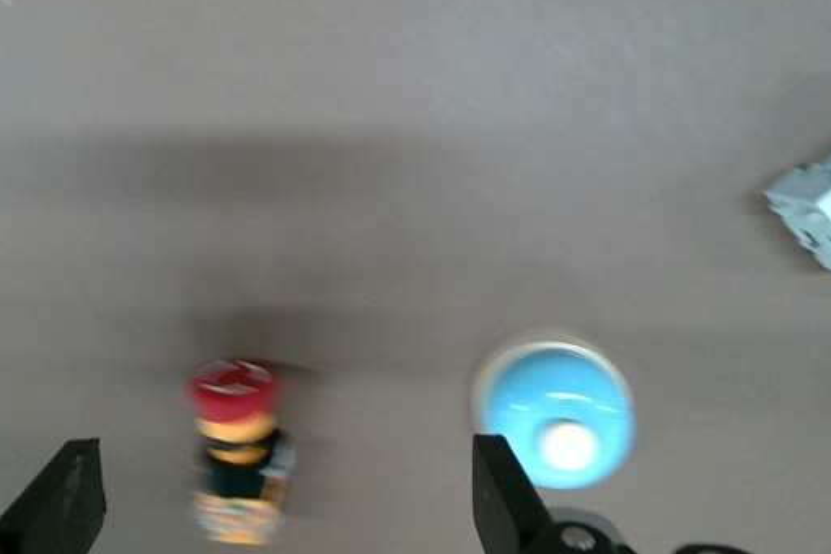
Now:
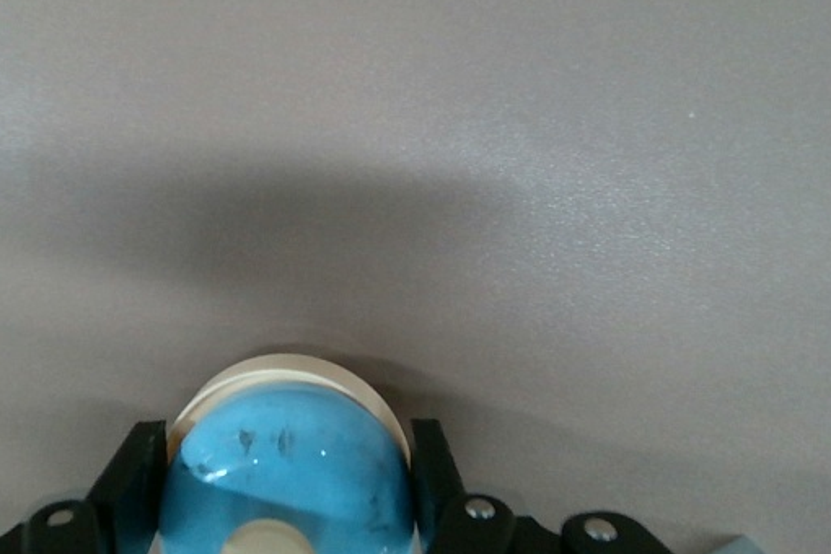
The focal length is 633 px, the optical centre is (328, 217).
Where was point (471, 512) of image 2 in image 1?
on the gripper
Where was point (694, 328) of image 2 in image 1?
out of view
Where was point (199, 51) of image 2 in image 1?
out of view
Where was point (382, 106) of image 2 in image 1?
out of view
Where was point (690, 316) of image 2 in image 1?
out of view
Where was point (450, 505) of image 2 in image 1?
on the gripper
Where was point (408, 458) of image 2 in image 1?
on the gripper
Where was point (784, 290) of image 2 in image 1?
out of view
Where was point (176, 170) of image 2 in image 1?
out of view
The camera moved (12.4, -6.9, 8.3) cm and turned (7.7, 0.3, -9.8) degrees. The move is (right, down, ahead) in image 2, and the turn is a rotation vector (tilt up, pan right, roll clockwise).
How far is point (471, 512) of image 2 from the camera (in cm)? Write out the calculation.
In image 1: it moves with the camera, so can't triangulate
Estimated depth ≈ 11.1 cm
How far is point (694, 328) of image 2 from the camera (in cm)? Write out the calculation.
In image 1: out of view, so can't triangulate
Estimated depth ≈ 16.5 cm
